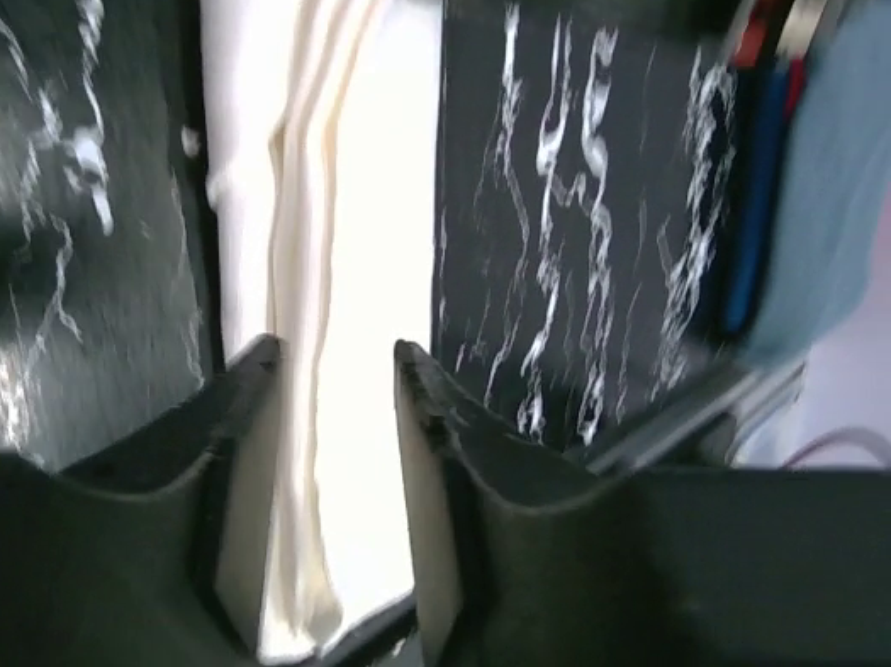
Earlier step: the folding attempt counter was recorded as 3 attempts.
> The point at 365,160 within 4.4cm of the fingers' ends?
no
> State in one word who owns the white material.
Unknown
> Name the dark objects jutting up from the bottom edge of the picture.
Gripper fingers
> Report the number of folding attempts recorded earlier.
3 attempts
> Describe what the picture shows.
A gripper's two dark fingers reach over folded white material lying on a black surface with white marble-like veins, with blue and other coloured items at the right.
